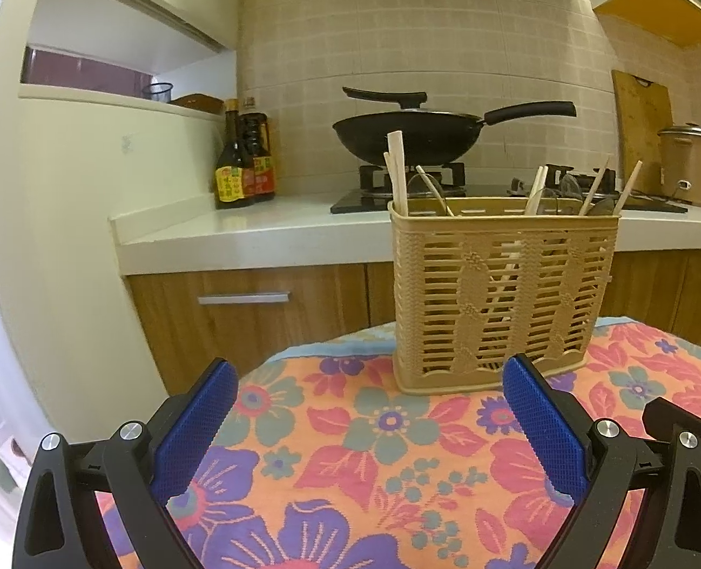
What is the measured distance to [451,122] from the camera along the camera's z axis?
514 mm

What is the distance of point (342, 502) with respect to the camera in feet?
0.554

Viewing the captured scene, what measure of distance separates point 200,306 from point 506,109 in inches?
23.88

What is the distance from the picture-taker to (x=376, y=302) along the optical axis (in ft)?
1.471

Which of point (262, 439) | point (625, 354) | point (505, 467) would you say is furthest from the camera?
point (625, 354)

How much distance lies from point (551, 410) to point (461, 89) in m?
1.005

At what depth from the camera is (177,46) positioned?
672 mm

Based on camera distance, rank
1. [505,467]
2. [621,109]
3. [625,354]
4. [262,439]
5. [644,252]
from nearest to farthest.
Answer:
1. [505,467]
2. [262,439]
3. [625,354]
4. [644,252]
5. [621,109]

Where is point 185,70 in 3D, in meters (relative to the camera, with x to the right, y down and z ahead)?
(-0.563, -0.697, 0.834)

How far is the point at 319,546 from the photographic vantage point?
141 millimetres

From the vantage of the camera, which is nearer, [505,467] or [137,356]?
[505,467]

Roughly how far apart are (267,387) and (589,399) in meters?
0.277

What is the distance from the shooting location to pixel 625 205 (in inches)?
17.16

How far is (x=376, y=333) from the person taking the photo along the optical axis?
1.171ft

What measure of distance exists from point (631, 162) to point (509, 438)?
3.738ft

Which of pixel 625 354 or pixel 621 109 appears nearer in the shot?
pixel 625 354

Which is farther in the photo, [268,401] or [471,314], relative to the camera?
[268,401]

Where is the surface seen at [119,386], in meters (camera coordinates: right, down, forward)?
(-0.379, 0.169, 0.428)

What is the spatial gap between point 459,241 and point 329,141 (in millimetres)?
825

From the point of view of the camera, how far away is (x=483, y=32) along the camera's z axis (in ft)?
2.429

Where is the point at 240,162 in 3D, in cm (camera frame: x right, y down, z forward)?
(-26.5, -28.6, 72.3)

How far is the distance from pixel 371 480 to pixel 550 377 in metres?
0.181

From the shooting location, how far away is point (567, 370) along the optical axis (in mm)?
248
